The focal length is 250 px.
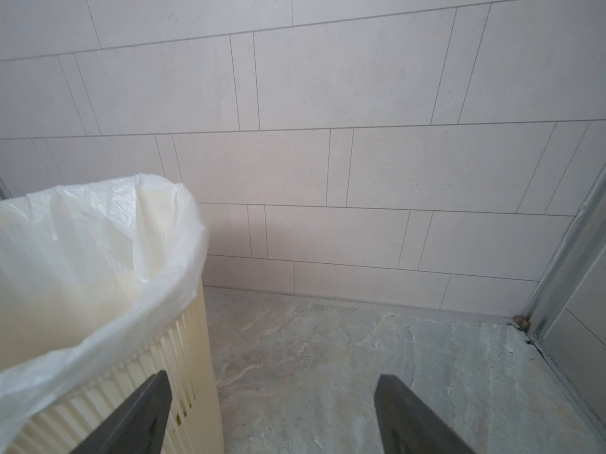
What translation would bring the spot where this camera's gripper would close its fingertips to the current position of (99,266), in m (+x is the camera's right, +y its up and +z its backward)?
(-0.232, 0.012, -0.182)

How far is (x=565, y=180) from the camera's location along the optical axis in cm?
45.8

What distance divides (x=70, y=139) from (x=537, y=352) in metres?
0.943

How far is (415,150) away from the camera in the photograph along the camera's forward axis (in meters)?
0.462

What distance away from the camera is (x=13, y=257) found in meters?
0.234

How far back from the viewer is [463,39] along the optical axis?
399mm

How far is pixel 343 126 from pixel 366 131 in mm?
39

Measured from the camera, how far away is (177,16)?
1.265 feet

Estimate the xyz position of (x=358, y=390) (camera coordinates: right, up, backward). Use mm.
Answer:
(83, -236, -395)

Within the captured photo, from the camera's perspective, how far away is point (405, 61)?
1.346ft

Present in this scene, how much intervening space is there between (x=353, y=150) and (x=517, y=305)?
43.3 cm

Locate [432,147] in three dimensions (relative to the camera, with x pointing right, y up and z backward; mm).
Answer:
(210, 121, -460)

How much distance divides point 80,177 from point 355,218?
0.601 meters

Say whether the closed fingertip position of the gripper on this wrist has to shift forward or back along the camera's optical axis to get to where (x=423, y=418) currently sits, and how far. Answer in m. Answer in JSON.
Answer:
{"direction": "back", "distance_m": 0.019}

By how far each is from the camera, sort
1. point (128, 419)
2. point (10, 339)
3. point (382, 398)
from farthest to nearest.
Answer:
1. point (10, 339)
2. point (382, 398)
3. point (128, 419)

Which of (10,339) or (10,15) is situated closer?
(10,339)

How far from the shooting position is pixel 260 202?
0.511 metres

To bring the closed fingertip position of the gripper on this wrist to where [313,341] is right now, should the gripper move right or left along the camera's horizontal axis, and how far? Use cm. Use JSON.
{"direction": "right", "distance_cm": 2.9}

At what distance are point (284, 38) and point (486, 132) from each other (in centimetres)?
34.3

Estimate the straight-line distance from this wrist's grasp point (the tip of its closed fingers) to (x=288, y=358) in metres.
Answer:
0.380

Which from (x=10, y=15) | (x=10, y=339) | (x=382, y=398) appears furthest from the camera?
(x=10, y=15)

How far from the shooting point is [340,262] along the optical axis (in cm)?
55.9

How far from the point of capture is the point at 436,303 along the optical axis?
579 millimetres

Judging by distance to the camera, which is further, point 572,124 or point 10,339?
point 572,124

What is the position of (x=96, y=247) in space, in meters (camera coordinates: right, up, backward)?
(-0.241, -0.022, -0.267)

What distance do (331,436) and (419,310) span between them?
308 millimetres
